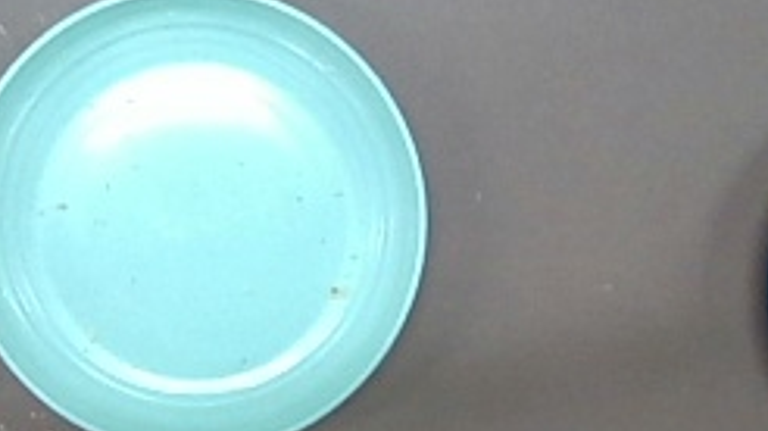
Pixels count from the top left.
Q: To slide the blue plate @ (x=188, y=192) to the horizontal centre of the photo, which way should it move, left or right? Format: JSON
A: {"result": "right"}
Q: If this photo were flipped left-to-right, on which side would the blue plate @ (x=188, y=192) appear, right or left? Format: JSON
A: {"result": "right"}
